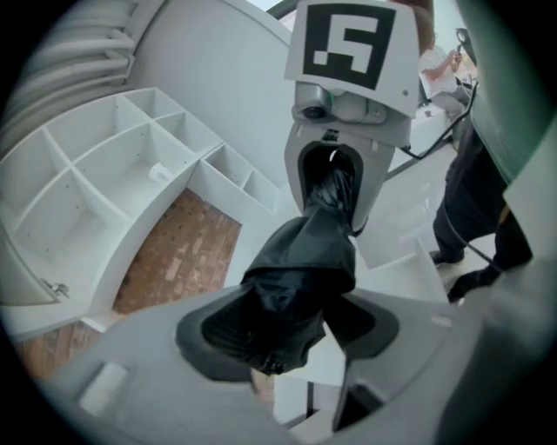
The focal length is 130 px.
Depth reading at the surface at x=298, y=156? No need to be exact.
15 centimeters
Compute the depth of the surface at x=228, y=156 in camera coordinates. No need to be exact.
78 centimeters
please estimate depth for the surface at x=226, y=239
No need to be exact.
81 centimeters
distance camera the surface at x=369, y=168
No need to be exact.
11 centimeters
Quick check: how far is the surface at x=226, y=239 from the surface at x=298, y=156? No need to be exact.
79 centimeters
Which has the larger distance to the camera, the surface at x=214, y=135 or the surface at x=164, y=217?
The surface at x=214, y=135
